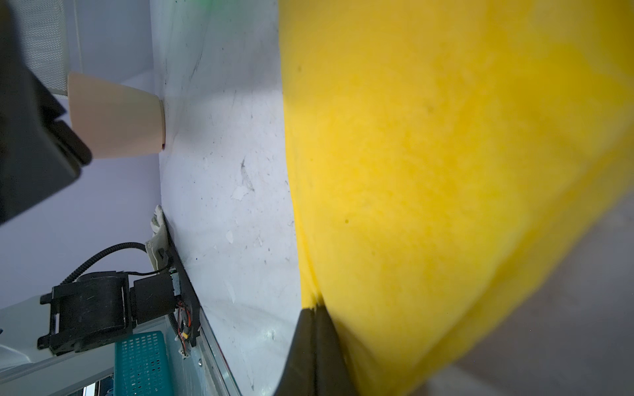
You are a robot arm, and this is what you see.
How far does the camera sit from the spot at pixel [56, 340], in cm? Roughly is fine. Estimated at 25 cm.
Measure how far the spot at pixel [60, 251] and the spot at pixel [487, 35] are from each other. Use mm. approx 804 mm
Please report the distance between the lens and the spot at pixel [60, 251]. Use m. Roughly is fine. It's roughly 0.52 m from the lens.
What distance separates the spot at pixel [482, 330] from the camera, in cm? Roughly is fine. 6 cm or so.
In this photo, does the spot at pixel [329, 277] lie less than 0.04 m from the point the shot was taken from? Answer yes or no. no
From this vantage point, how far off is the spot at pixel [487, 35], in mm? Around 46 mm.
